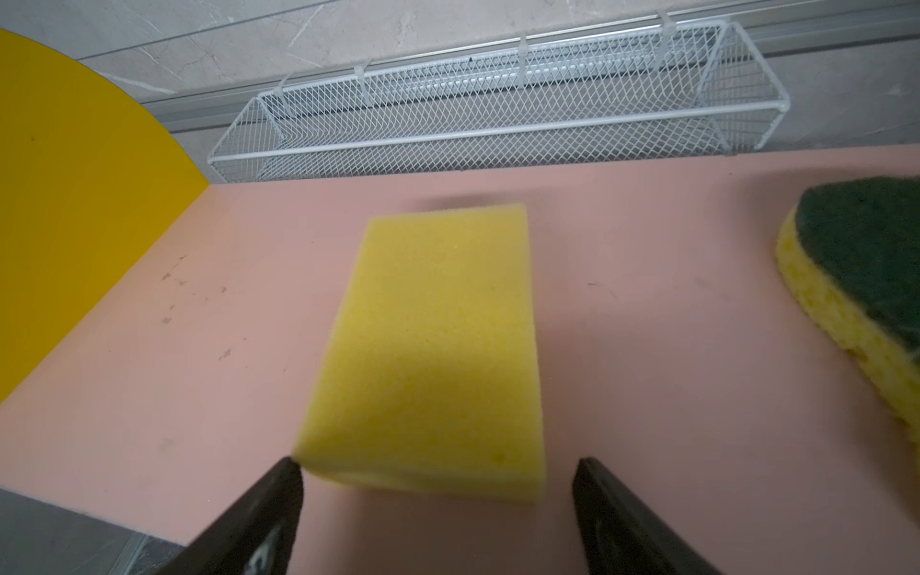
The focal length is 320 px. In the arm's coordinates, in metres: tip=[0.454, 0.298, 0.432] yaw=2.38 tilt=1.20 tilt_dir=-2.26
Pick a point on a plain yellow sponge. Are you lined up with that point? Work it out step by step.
Plain yellow sponge: at (428, 349)
Where the gripper would land, going straight down: (445, 471)
Gap right in the picture ≈ -0.002 m
Gap up in the picture ≈ 0.027 m
Picture right, in the arm's axes = (cos(yaw), sin(yaw)) = (cos(2.38), sin(2.38)) = (-0.724, 0.690)
Picture up, in the arm's axes = (-sin(yaw), cos(yaw)) = (-0.690, -0.724)
Move = gap right * picture right + gap up * picture up = -0.002 * (-0.724, 0.690) + 0.027 * (-0.690, -0.724) = (-0.017, -0.021) m
Target = tip + move = (0.454, 0.298) + (-0.017, -0.021) = (0.437, 0.277) m
Distance to move = sqrt((-0.017)^2 + (-0.021)^2) = 0.027 m
Lined up (within 0.02 m)? 0.027 >= 0.02, so no
